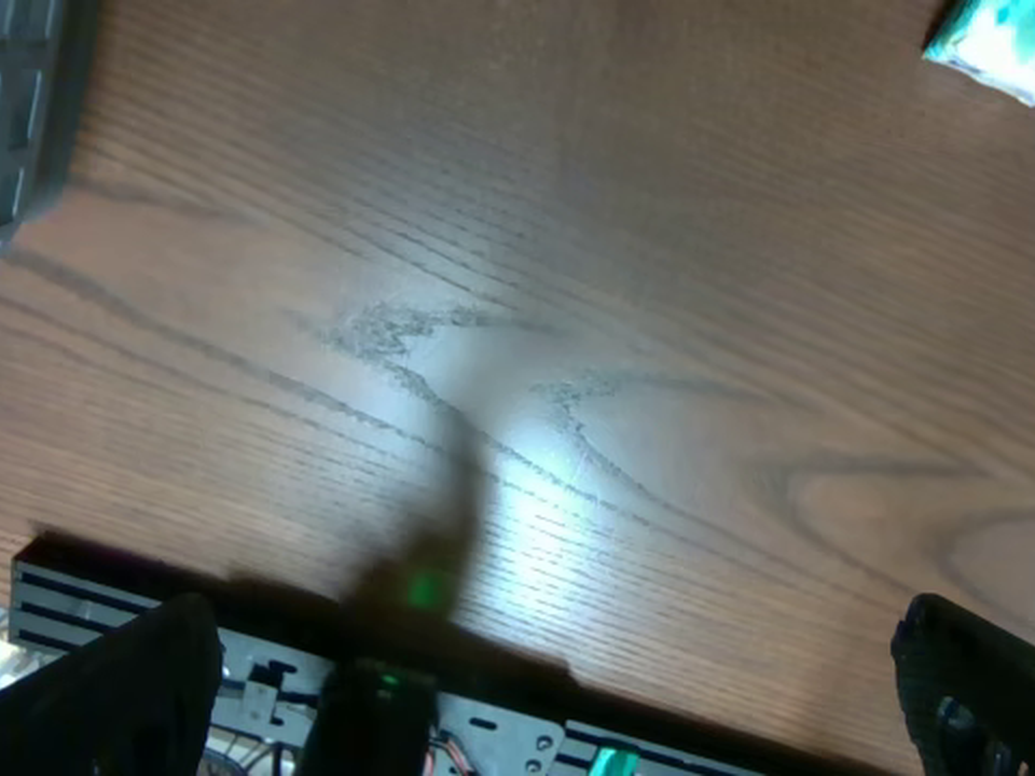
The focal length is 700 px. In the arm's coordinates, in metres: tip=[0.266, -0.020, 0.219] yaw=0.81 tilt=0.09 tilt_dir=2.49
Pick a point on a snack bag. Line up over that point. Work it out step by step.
Snack bag: pixel (1027, 44)
Where the gripper would land: (555, 277)
Gap right in the picture ≈ 0.166 m
Gap up in the picture ≈ 0.093 m
Picture right, in the arm's axes = (cos(yaw), sin(yaw)) = (cos(0.81), sin(0.81)) = (0.689, 0.724)
Picture up, in the arm's axes = (-sin(yaw), cos(yaw)) = (-0.724, 0.689)
Move = gap right × picture right + gap up × picture up = 0.166 × (0.689, 0.724) + 0.093 × (-0.724, 0.689) = (0.047, 0.184) m
Target = tip + move = (0.266, -0.020) + (0.047, 0.184) = (0.313, 0.164) m
Length of the move = √(0.047² + 0.184²) = 0.190 m
Lined up before the move (within 0.02 m)? 0.190 ≥ 0.02, so no
